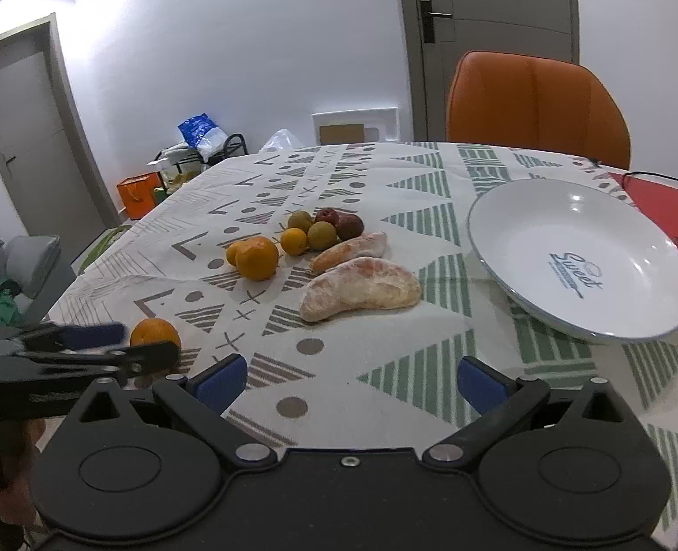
### What is the distance between the camera and the surface at 608,316? Tell me briefly.
The surface at 608,316 sits 181 millimetres from the camera.

### Depth reading at the surface at 475,21? Tell me briefly.
The camera is separated from the surface at 475,21 by 1116 millimetres.

### Looking at this photo, what's the depth of the surface at 593,151? Tell me briefly.
The surface at 593,151 appears at a camera distance of 566 millimetres.

